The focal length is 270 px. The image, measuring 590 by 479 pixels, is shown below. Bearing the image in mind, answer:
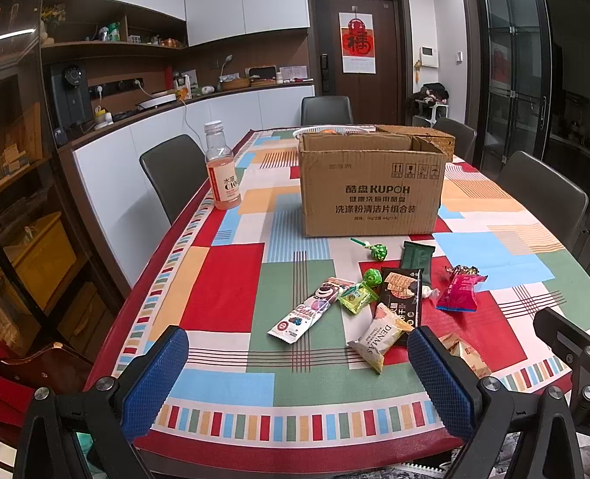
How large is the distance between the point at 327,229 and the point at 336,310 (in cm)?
15.7

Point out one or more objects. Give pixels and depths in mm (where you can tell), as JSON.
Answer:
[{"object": "magenta packet", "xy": [458, 290], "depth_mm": 287}, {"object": "patchwork cloth", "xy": [222, 287], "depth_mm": 369}, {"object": "white bowl", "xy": [323, 131]}, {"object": "dark green bar", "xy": [417, 258], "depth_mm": 370}, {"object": "open cardboard box", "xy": [372, 187], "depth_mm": 388}, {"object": "pink-white bar", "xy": [309, 314], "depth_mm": 299}]

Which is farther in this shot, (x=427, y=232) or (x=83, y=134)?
(x=83, y=134)

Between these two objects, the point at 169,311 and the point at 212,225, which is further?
the point at 212,225

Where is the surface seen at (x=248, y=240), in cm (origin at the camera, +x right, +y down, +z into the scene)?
(-8.3, 0.2, 46.7)

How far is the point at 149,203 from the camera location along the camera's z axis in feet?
3.886

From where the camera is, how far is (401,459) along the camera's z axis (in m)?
0.160

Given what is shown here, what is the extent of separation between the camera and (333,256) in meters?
0.410

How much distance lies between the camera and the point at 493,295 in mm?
300

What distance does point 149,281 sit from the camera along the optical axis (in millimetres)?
390

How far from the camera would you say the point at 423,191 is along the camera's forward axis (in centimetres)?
38.5

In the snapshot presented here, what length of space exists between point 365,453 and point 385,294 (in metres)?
0.190

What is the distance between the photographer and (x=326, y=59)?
7.058 ft

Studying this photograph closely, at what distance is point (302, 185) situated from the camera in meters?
0.398

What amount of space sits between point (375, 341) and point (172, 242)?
1.340 ft

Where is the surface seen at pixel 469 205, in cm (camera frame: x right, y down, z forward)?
(40.3, -8.3, 51.9)

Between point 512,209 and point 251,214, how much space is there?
63.7 cm

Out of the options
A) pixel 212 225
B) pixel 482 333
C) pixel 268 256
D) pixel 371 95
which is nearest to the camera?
pixel 482 333
